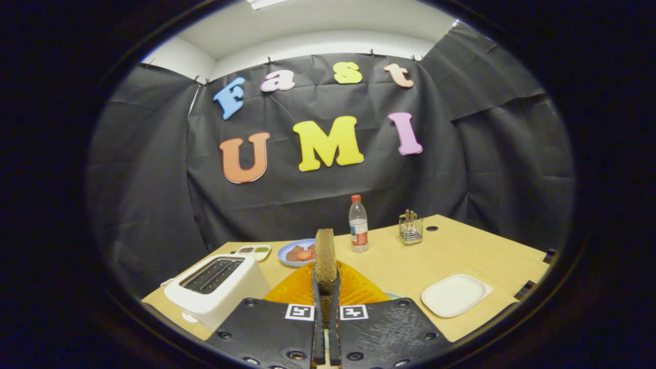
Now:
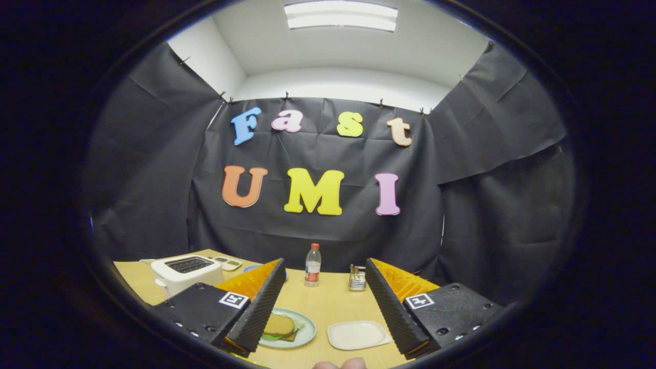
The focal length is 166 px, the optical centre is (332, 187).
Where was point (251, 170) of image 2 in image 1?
[250, 138]
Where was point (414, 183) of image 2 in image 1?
[428, 120]
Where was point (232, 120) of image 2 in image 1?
[215, 97]
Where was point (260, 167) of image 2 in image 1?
[259, 132]
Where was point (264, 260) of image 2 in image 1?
[295, 235]
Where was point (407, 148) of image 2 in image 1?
[411, 89]
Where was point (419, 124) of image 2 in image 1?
[415, 69]
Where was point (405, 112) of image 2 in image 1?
[398, 59]
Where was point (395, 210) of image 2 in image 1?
[418, 148]
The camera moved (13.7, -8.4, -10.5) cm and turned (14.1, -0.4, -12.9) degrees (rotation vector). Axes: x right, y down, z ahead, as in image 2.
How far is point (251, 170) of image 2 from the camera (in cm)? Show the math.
Match in image 1: (250, 138)
Lens distortion: too large to triangulate
Depth by eye ≈ 101.3 cm
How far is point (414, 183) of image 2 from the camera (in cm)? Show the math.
Match in image 1: (428, 120)
Lens distortion: too large to triangulate
Depth by eye ≈ 104.8 cm
